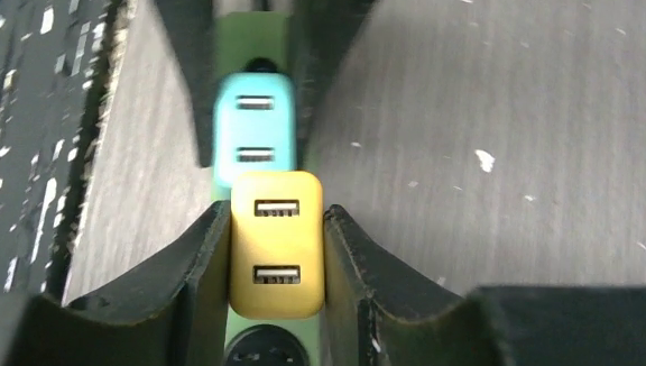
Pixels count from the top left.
the surface at <109, 29> depth from viewpoint	24 centimetres
the surface at <460, 188>–the surface at <599, 110> distance	8 centimetres
the surface at <332, 241> range from camera	12 centimetres
3D distance between the surface at <332, 241> and the surface at <478, 241>	14 centimetres
